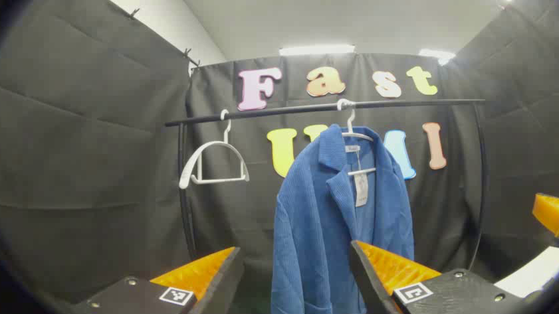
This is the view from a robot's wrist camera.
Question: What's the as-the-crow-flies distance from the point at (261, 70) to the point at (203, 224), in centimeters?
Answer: 115.4 centimeters

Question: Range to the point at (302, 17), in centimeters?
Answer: 201.5 centimeters

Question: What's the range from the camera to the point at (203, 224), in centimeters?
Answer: 111.4 centimeters

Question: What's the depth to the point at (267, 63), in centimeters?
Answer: 130.5 centimeters

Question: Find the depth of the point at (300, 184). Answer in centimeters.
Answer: 37.1 centimeters

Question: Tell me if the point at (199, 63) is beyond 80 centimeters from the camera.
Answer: yes

